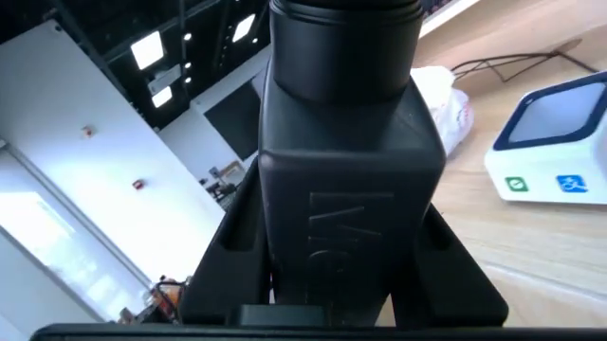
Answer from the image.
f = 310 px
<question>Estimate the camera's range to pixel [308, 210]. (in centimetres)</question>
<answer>Roughly 7 centimetres.</answer>
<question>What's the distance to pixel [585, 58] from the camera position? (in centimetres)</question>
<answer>Roughly 45 centimetres.</answer>
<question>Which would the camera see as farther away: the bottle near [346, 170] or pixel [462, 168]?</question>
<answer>Pixel [462, 168].</answer>
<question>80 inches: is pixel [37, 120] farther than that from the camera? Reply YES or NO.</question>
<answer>YES.</answer>
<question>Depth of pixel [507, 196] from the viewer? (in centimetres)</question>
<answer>Roughly 32 centimetres.</answer>
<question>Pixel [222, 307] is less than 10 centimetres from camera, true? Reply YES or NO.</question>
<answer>YES.</answer>
